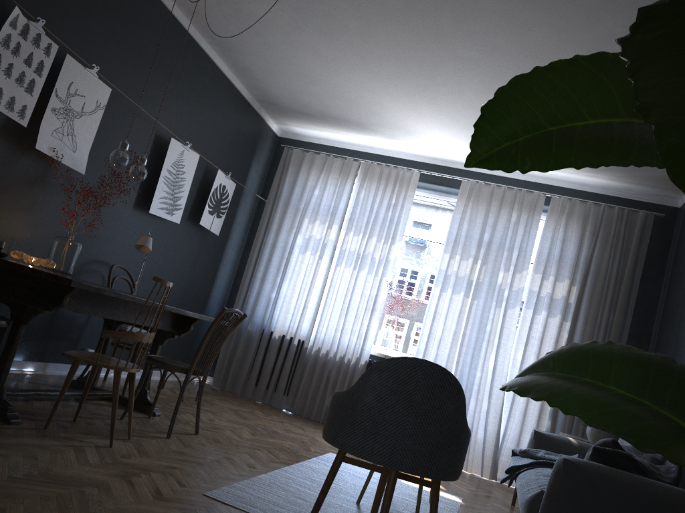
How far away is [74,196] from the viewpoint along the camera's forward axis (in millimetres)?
4209

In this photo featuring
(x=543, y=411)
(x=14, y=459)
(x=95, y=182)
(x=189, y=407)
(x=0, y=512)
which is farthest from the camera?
(x=543, y=411)

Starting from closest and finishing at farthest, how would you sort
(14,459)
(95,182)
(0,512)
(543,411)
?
(0,512), (14,459), (95,182), (543,411)

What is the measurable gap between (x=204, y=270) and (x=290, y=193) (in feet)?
4.26

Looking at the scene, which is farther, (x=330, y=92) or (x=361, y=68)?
(x=330, y=92)

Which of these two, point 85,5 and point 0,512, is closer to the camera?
point 0,512

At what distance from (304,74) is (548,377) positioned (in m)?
5.10

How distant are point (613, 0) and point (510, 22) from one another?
0.63 meters

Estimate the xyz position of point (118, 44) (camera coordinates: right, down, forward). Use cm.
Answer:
(-161, -160, 427)

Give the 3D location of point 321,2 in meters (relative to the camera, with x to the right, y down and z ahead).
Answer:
(-0.15, -1.82, 4.08)

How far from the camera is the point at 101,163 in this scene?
438 centimetres

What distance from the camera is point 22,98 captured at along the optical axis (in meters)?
3.52

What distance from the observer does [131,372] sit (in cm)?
298

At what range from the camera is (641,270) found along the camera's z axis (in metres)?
5.51

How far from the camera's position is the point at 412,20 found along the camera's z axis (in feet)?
13.1

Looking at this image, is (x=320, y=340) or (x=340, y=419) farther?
(x=320, y=340)

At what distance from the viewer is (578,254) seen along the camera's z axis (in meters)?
5.62

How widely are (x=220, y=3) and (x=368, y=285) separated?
2959 mm

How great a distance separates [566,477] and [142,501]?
1.66m

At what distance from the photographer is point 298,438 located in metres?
4.65

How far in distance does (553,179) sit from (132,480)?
16.4 ft

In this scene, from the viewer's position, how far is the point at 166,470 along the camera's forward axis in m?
2.74

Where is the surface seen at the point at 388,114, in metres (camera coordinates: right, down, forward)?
(0.43, -1.43, 5.60)
